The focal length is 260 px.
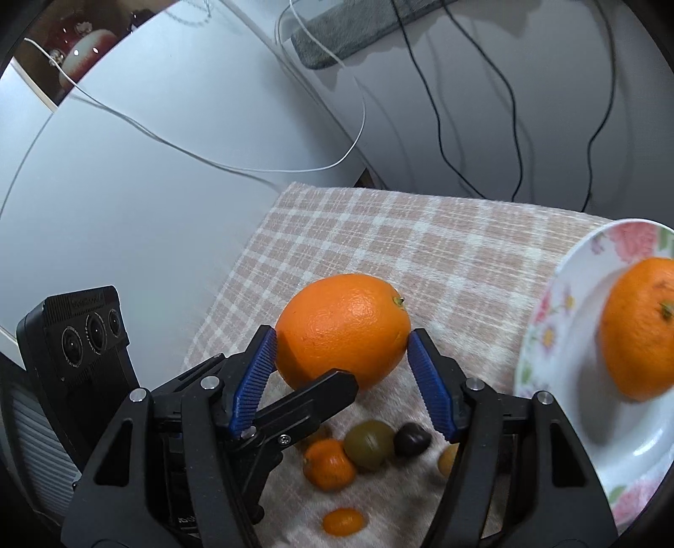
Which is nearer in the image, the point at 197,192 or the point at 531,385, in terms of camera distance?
the point at 531,385

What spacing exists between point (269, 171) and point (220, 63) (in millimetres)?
206

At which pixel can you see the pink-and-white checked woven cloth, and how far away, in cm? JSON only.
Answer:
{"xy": [379, 236], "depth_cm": 23.7}

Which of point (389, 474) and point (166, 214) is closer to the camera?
point (389, 474)

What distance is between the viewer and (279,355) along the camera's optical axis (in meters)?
0.119

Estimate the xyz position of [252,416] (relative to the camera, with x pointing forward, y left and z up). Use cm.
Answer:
(7.5, 3.0, -5.2)

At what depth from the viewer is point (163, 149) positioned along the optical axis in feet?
0.872

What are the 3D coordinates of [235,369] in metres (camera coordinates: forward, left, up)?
(0.083, 0.038, -0.037)

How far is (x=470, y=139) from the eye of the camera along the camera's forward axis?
0.325 m

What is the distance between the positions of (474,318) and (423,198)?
0.123m

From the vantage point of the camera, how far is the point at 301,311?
0.117 m

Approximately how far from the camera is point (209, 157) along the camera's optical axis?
315 millimetres

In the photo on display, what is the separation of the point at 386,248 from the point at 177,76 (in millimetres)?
372

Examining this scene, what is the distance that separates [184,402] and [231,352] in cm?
23.6

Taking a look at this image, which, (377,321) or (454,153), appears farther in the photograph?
(454,153)

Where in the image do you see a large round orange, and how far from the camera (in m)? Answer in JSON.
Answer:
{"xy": [343, 329], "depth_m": 0.106}

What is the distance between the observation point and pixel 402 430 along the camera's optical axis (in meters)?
0.129

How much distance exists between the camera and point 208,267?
1.162 ft

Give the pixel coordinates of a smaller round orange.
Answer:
(640, 329)

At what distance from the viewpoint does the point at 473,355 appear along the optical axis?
5.64 inches

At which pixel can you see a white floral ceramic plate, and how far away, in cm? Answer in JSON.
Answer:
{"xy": [544, 337], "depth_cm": 9.9}
